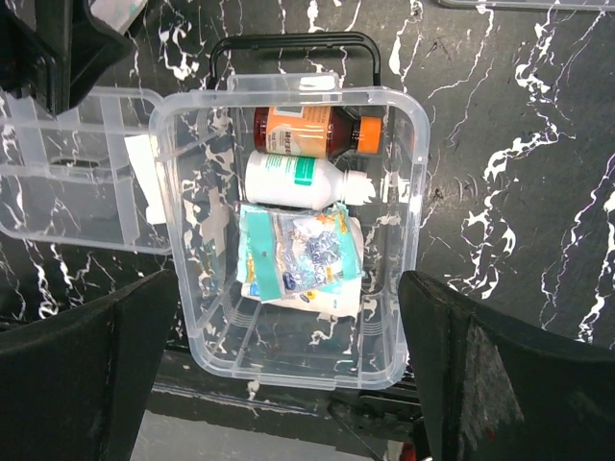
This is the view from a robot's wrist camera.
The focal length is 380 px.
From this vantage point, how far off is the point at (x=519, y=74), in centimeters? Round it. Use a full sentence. The point at (x=519, y=74) sits 29 cm from the camera.
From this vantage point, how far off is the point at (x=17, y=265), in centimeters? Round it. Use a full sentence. The point at (x=17, y=265) sits 45 cm from the camera.
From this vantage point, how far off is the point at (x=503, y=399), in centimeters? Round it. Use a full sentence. The point at (x=503, y=399) sits 7 cm from the camera.
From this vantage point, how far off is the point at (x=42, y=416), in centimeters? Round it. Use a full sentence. The point at (x=42, y=416) sits 7 cm from the camera.
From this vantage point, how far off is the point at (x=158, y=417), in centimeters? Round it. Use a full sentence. The point at (x=158, y=417) sits 53 cm from the camera.
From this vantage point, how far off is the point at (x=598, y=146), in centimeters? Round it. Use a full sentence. The point at (x=598, y=146) sits 31 cm from the camera.
